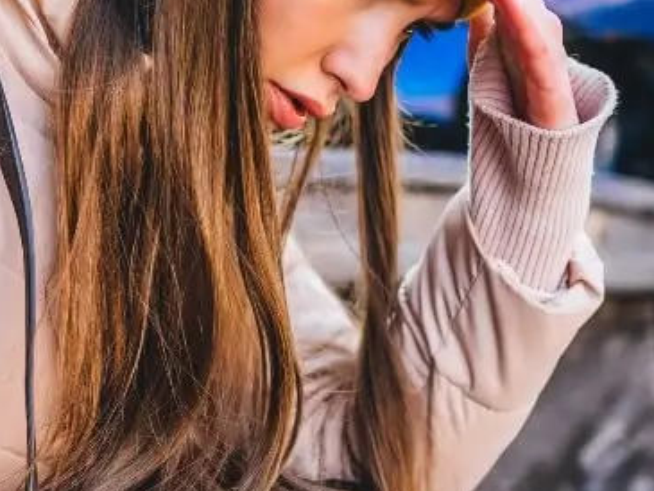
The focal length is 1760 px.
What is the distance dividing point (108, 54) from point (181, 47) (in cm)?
7

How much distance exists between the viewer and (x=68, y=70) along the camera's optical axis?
1585 mm

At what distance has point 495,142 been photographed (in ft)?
6.31

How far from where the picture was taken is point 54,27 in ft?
5.29

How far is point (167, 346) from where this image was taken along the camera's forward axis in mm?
1682

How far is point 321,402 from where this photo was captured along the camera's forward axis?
6.48 ft

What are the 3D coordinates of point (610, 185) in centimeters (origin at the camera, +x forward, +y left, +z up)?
(327, -52, 11)

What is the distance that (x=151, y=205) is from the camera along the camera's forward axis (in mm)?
1633

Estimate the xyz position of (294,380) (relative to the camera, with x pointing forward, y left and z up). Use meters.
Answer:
(1.77, 0.03, -0.14)

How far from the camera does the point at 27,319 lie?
1.54 meters

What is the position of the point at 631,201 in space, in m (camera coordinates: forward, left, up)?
(3.24, -0.56, 0.08)

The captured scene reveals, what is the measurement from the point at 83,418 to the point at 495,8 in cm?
59

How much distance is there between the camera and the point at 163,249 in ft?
5.42

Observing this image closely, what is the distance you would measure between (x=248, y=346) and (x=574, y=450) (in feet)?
5.30

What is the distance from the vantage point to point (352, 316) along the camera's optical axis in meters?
2.21
